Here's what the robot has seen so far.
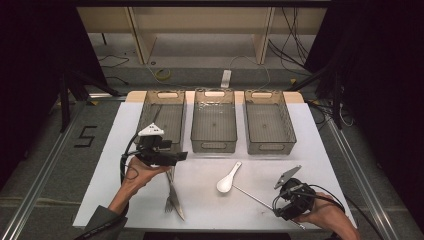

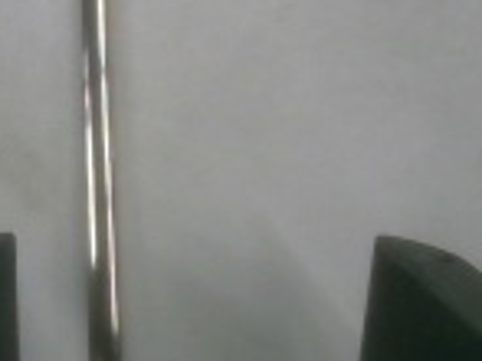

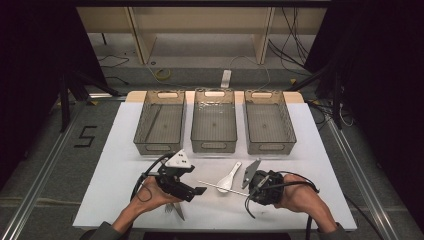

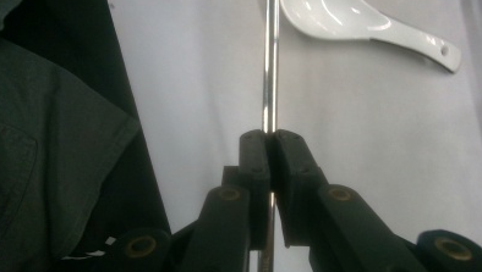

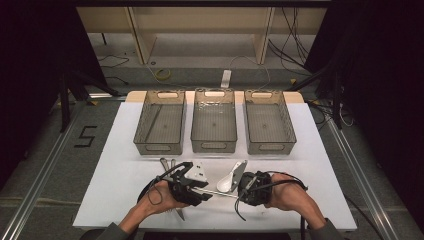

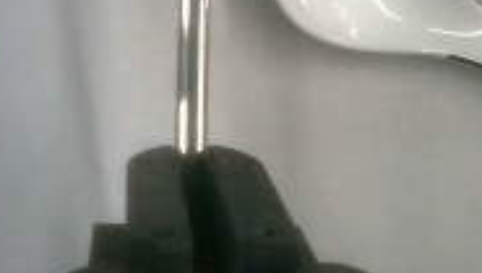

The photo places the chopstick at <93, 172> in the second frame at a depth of 5.0 inches.
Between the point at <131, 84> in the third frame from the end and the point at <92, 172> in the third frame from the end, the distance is 3.8 inches.
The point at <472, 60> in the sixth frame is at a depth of 7.1 inches.
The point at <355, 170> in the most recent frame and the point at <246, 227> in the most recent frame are 4.4 inches apart.
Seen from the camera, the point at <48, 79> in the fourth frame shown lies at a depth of 8.5 inches.
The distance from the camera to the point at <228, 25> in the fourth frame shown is 6.7 inches.
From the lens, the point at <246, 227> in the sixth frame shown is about 3.1 inches away.
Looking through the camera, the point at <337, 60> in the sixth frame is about 7.2 inches away.
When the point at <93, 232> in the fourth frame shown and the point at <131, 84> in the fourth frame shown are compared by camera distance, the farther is the point at <93, 232> in the fourth frame shown.
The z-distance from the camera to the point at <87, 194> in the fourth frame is 8.7 inches.
